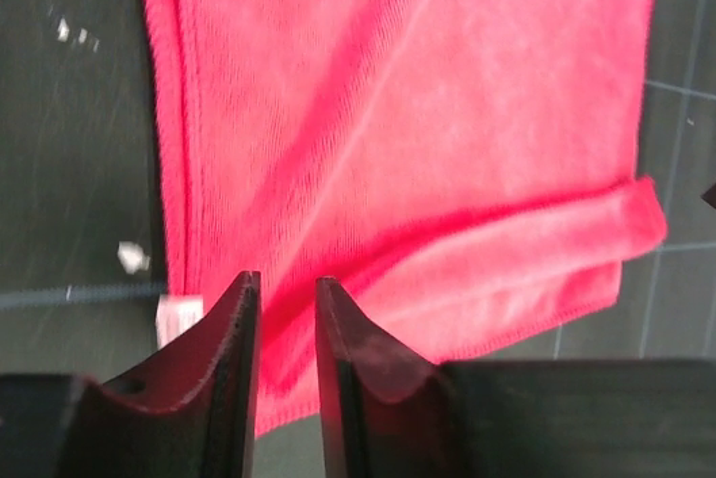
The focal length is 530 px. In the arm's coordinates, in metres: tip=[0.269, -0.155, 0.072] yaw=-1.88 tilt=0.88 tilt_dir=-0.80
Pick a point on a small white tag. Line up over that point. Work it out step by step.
Small white tag: at (179, 312)
Where the gripper would land: (217, 258)
Error right in the image: about -0.015 m
Error up in the image: about -0.018 m
Image right, in the arm's axes = (cos(yaw), sin(yaw)) = (cos(-1.88), sin(-1.88)) = (-0.304, -0.953)
Image up, in the arm's axes = (-sin(yaw), cos(yaw)) = (0.953, -0.304)
Move = error right * image right + error up * image up = -0.015 * (-0.304, -0.953) + (-0.018) * (0.953, -0.304) = (-0.013, 0.020) m
Goal = tip + move = (0.269, -0.155) + (-0.013, 0.020) = (0.256, -0.135) m
Length of the move = sqrt((-0.013)^2 + 0.020^2) = 0.024 m
Lined up to begin with (within 0.02 m)? 0.024 >= 0.02, so no
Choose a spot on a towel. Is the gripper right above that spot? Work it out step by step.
Towel: at (401, 79)
Where the gripper would land: (217, 258)
Error right in the image: about 0.085 m
Error up in the image: about 0.069 m
Image right, in the arm's axes = (cos(yaw), sin(yaw)) = (cos(-1.88), sin(-1.88)) = (-0.304, -0.953)
Image up, in the arm's axes = (-sin(yaw), cos(yaw)) = (0.953, -0.304)
Move = error right * image right + error up * image up = 0.085 * (-0.304, -0.953) + 0.069 * (0.953, -0.304) = (0.040, -0.102) m
Goal = tip + move = (0.269, -0.155) + (0.040, -0.102) = (0.309, -0.257) m
Length of the move = sqrt(0.040^2 + (-0.102)^2) = 0.110 m
Lined up (within 0.02 m)? 0.110 >= 0.02, so no
